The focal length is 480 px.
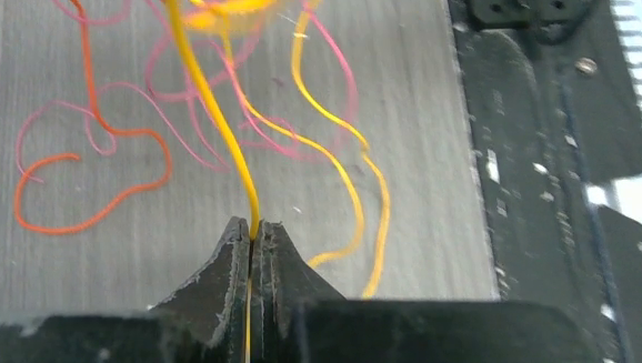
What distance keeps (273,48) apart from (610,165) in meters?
0.213

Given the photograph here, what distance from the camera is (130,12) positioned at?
0.293 meters

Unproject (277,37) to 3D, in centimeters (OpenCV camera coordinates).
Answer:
(-2.8, -9.1, 30.0)

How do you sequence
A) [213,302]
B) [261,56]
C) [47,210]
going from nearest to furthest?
[213,302] < [47,210] < [261,56]

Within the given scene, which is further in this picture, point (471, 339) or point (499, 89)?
point (499, 89)

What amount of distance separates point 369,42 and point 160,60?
13.2 centimetres

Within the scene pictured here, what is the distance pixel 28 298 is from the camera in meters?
0.248

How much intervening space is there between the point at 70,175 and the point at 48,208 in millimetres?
22

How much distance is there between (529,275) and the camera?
0.930 feet

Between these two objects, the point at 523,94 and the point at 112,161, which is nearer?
the point at 112,161

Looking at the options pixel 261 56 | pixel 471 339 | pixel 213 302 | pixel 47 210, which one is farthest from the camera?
pixel 261 56

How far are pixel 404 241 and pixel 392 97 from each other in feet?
0.289

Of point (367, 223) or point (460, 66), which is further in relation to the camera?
point (460, 66)

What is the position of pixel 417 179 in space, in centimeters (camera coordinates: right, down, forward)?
(5.5, -0.1, 28.9)

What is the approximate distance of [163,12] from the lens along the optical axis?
0.296m

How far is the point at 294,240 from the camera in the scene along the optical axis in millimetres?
272

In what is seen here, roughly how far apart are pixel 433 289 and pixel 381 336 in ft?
0.831

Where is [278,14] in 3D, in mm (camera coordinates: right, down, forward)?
(-28, -107, 304)

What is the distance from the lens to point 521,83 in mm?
311

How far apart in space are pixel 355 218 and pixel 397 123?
0.209ft

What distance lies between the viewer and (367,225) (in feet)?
0.917

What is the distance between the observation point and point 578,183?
0.299 meters

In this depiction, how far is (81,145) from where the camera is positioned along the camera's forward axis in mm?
270
